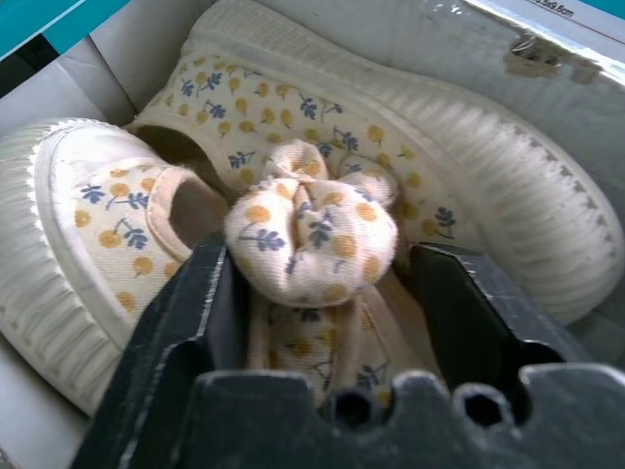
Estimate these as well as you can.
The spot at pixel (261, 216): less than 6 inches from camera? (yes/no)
yes
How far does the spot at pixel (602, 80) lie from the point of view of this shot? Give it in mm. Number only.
83
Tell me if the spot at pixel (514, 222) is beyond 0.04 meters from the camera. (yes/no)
yes
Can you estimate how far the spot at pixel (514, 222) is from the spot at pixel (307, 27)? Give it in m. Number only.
0.086
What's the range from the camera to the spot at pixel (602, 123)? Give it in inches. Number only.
3.5
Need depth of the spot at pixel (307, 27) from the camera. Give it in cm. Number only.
12.5
